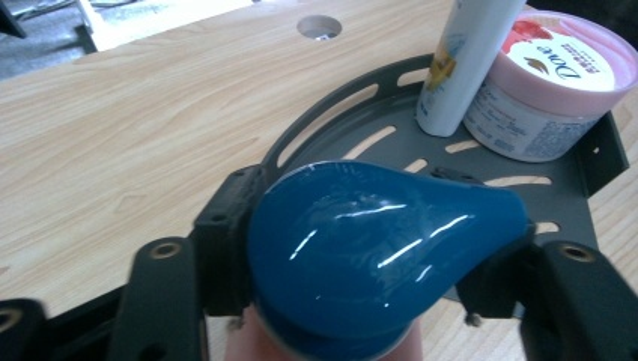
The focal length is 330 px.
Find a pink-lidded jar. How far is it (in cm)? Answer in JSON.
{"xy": [563, 71], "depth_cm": 20.9}
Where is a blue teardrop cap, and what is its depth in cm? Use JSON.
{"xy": [370, 235], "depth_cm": 7.1}
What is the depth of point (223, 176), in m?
0.240
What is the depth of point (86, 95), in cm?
28.6
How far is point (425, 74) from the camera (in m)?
0.298
